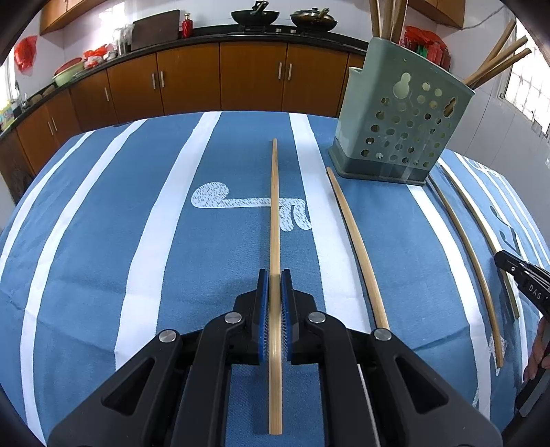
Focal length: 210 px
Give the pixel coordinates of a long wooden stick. <274, 206>
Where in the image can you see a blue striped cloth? <102, 240>
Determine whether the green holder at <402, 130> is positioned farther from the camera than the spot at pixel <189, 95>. no
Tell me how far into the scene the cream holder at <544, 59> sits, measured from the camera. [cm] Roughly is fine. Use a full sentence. I'd need a view that shows the cream holder, and this one doesn't.
